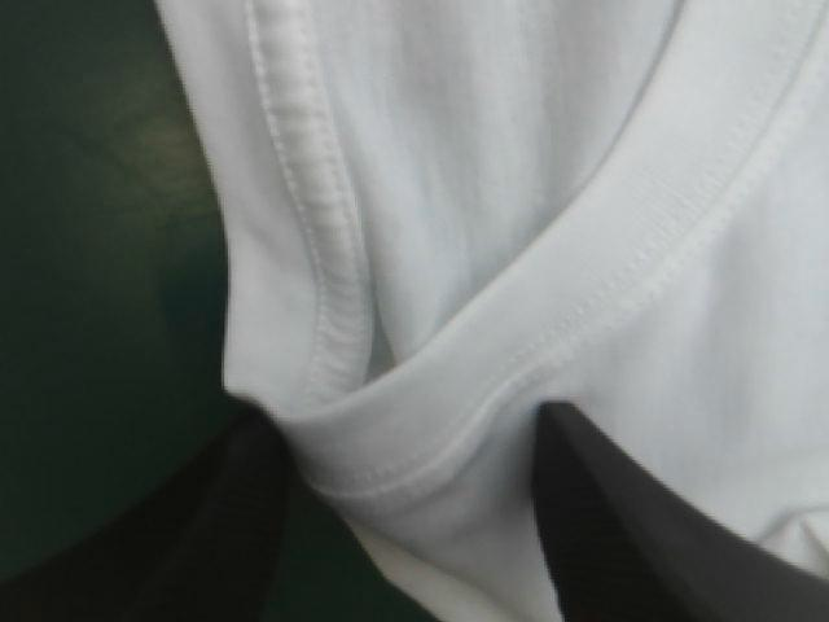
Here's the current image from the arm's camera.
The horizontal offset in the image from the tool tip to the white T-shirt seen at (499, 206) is 14 millimetres to the right.
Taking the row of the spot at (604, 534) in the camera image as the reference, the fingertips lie above it.
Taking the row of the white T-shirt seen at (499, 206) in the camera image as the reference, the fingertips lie below it.
